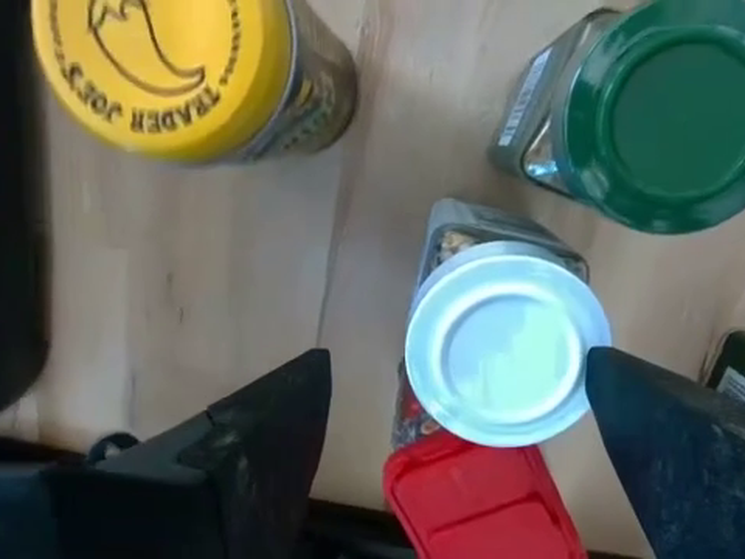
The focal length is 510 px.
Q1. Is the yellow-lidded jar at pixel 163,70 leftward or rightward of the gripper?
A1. Left, that's it.

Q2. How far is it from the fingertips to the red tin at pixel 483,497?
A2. About 4.3 cm.

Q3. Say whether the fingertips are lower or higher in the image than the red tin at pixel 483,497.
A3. In the image, the fingertips appear higher than the red tin at pixel 483,497.

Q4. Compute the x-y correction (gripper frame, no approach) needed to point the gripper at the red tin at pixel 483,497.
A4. Move 0.9 cm to the right and 4.1 cm down.

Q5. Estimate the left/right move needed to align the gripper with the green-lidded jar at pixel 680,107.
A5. Probably 3.6 cm to the right.

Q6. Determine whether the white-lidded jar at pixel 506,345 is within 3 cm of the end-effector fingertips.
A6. Yes.

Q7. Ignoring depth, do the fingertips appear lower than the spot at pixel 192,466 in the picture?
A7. No.

